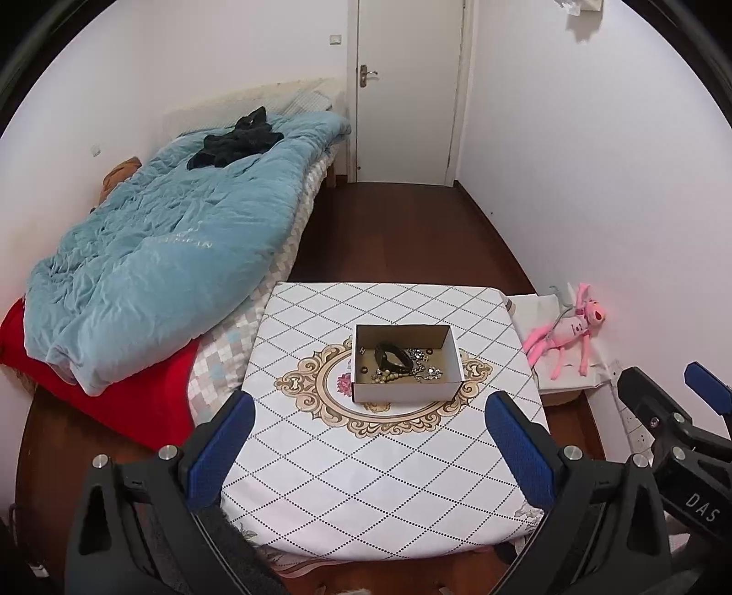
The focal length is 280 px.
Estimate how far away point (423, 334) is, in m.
0.507
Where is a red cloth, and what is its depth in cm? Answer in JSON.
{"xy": [146, 408], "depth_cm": 40.2}
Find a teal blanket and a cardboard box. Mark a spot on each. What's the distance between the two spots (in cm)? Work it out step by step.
Teal blanket: pixel (179, 244), depth ≈ 47.5 cm
Cardboard box: pixel (438, 338), depth ≈ 51.4 cm
Difference in the image plane ≈ 55.7 cm
Depth difference = 51.4 − 47.5 = 3.9 cm
Total distance = √(difference in the image plane² + depth difference²) = √(55.7² + 3.9²) = 55.8 cm
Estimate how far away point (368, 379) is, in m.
0.488
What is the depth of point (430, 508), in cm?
33.4
